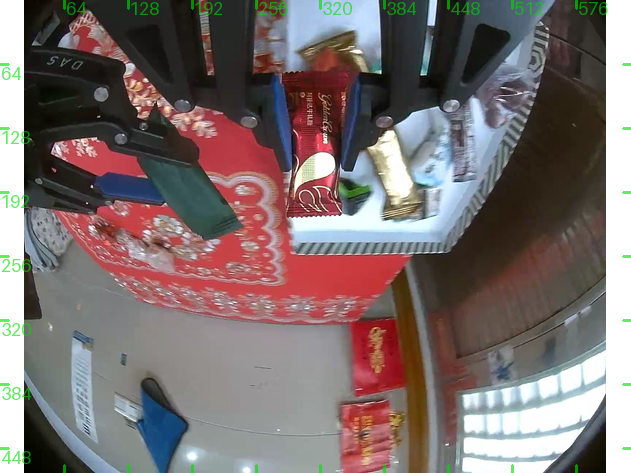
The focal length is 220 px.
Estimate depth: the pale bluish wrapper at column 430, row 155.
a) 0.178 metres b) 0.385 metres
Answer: a)
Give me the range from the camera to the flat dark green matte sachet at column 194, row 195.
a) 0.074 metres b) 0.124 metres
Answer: b)
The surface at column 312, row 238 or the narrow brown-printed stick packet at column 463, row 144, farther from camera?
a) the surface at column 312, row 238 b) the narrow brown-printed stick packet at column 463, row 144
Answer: a)
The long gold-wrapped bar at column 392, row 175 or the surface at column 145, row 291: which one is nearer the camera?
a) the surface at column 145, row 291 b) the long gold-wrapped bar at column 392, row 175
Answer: b)
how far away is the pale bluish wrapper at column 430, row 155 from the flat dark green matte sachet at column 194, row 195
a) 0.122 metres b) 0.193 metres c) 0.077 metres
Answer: b)
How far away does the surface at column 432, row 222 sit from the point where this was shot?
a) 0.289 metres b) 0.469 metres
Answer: a)
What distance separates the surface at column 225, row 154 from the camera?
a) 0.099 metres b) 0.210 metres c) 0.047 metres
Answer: b)
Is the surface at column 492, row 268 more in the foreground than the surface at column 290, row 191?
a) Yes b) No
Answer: b)
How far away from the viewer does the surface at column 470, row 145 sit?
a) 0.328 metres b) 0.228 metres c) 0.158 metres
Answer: c)
